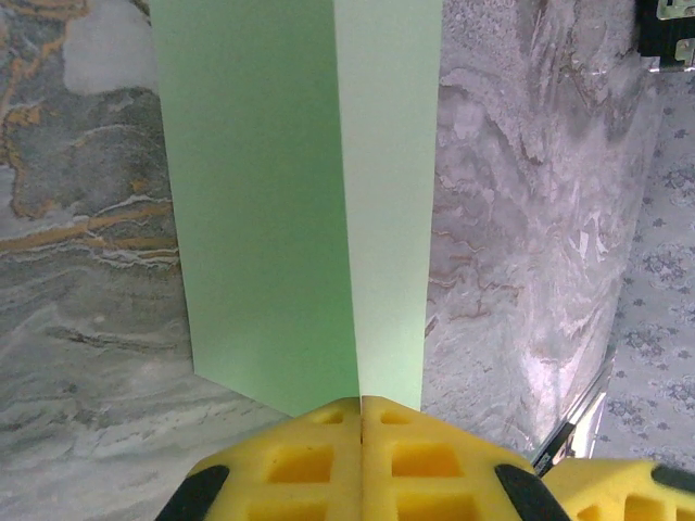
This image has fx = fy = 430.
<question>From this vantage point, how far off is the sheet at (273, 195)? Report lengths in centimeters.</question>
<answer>7.9 centimeters or so.</answer>
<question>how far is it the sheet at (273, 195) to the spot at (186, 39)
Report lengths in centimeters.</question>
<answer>Just about 3.3 centimeters.</answer>
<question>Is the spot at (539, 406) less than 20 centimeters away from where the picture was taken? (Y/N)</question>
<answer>N</answer>
